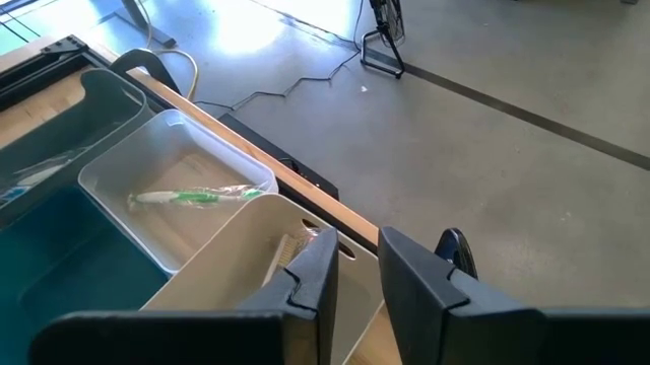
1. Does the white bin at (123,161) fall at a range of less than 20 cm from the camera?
no
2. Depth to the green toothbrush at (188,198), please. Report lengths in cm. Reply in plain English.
The green toothbrush at (188,198) lies at roughly 36.0 cm from the camera.
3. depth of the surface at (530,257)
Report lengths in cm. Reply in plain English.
The surface at (530,257) has a depth from the camera of 117.9 cm.
